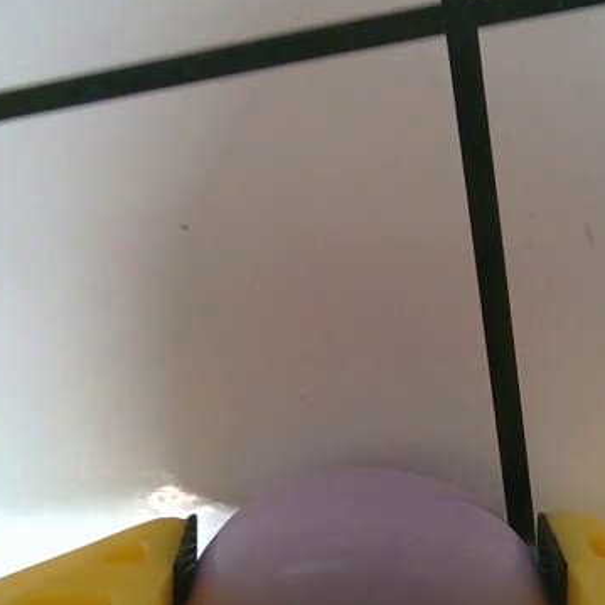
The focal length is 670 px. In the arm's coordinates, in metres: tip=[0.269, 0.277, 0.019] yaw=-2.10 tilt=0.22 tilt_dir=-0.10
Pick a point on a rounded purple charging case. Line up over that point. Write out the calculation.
Rounded purple charging case: pixel (371, 573)
Spot straight below the gripper: (368, 555)
Error right in the picture ~ 0.002 m
Error up in the picture ~ 0.007 m (as if seen from straight overhead; perspective puts the point's pixel below the landing spot)
Picture right, in the arm's axes = (cos(yaw), sin(yaw)) = (cos(-2.10), sin(-2.10)) = (-0.505, -0.863)
Picture up, in the arm's axes = (-sin(yaw), cos(yaw)) = (0.863, -0.505)
Move = error right * picture right + error up * picture up = 0.002 * (-0.505, -0.863) + 0.007 * (0.863, -0.505) = (0.005, -0.005) m
Goal = tip + move = (0.269, 0.277) + (0.005, -0.005) = (0.274, 0.272) m
Length of the move = sqrt(0.005**2 + (-0.005)**2) = 0.007 m
Lined up to begin with (within 0.02 m)? 0.007 < 0.02, so yes
